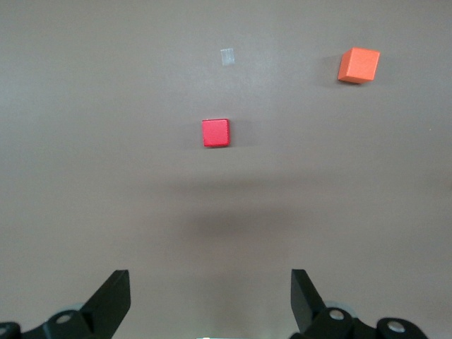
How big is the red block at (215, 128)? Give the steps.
Physical span ≈ 5.4 cm
Opposite edges: (215, 118), (217, 147)
Apparent span = √((217 − 215)² + (147 − 118)²) = 29 px
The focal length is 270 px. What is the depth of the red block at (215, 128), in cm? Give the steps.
Distance = focal length × physical span ÷ apparent span = 270 × 5.4 ÷ 29 = 50.3 cm
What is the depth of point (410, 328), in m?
0.09
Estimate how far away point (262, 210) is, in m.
0.59
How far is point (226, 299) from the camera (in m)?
0.63
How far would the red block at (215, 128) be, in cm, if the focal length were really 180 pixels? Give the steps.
Distance = focal length × physical span ÷ apparent span = 180 × 5.4 ÷ 29 = 33.5 cm
